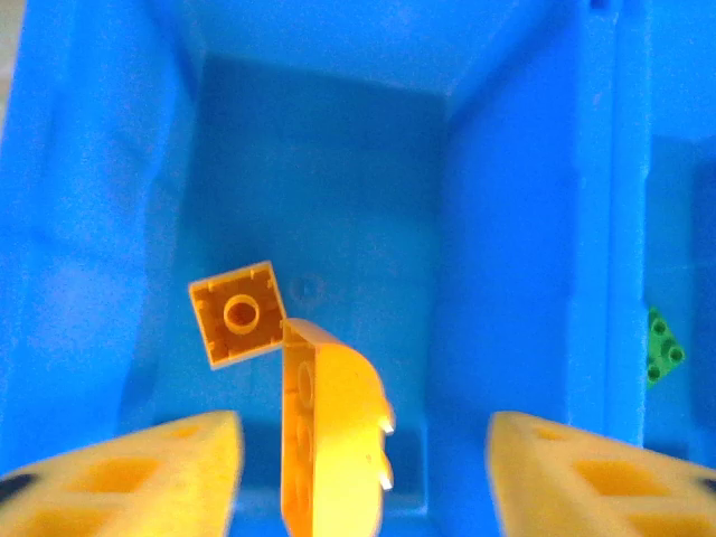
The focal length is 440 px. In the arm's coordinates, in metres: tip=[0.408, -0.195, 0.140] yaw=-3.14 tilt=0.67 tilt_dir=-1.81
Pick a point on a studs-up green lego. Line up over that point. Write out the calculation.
Studs-up green lego: at (667, 352)
Where the gripper would land: (363, 405)
Offset right in the image ≈ 0.170 m
Offset up in the image ≈ 0.007 m
Image right, in the arm's axes = (cos(yaw), sin(yaw)) = (cos(-3.14), sin(-3.14)) = (-1.000, -0.002)
Image up, in the arm's axes = (-sin(yaw), cos(yaw)) = (0.002, -1.000)
Move = offset right × image right + offset up × image up = 0.170 × (-1.000, -0.002) + 0.007 × (0.002, -1.000) = (-0.170, -0.007) m
New position = tip + move = (0.408, -0.195) + (-0.170, -0.007) = (0.238, -0.202) m
Distance to move = √((-0.170)² + (-0.007)²) = 0.170 m
Lined up before the move (within 0.02 m)? 0.170 ≥ 0.02, so no
